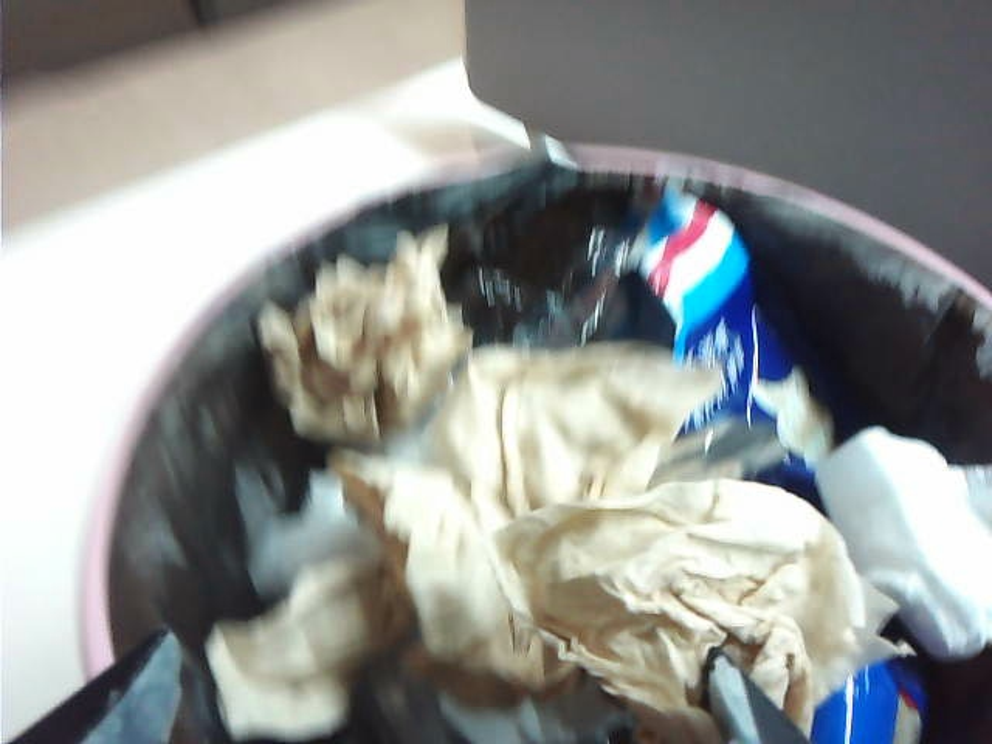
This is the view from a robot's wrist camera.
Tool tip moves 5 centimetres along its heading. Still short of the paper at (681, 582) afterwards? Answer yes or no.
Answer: no
